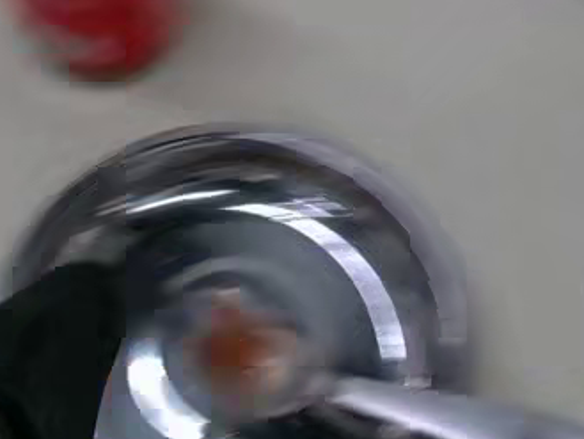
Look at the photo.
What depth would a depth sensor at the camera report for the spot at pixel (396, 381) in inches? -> 8.3 in
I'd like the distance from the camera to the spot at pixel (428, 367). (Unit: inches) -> 8.5 in
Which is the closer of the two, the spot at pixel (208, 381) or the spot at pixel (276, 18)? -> The spot at pixel (208, 381)
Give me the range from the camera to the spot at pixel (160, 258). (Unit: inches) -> 9.0 in
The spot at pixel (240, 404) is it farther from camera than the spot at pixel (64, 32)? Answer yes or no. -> No
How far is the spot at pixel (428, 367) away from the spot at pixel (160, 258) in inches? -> 3.6 in
